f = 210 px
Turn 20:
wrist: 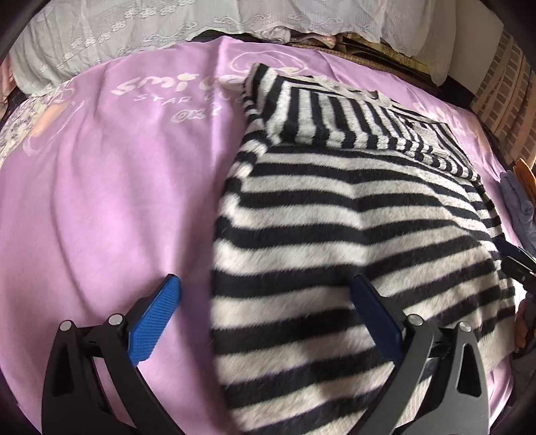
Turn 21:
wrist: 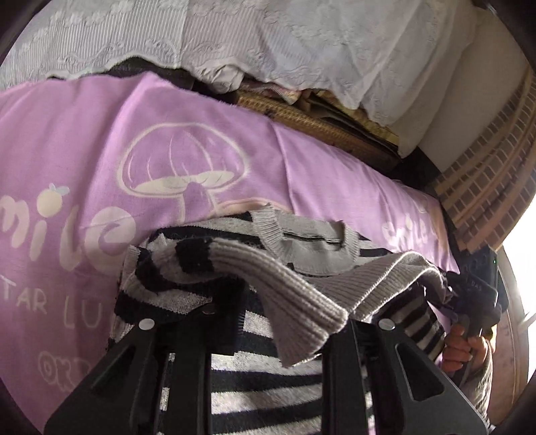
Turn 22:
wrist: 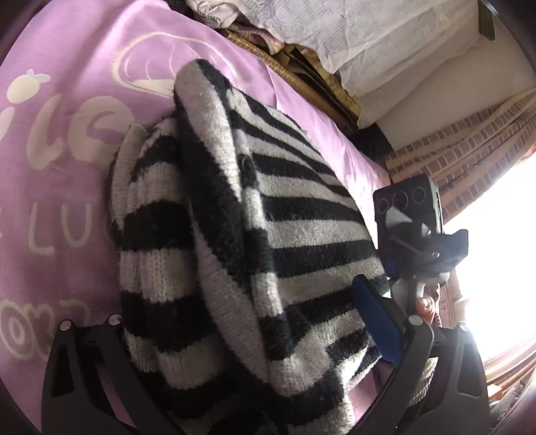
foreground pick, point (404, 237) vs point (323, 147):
Point (404, 237).
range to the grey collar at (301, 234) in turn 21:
0.234 meters.
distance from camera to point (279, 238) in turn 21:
0.212 meters.
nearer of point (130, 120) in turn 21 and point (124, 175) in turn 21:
Point (124, 175) in turn 21.
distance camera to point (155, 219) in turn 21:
0.169 meters.
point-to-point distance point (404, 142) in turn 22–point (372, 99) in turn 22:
0.251 meters.
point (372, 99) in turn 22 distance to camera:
0.626 meters.
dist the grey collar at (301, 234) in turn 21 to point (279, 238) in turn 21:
0.035 meters.
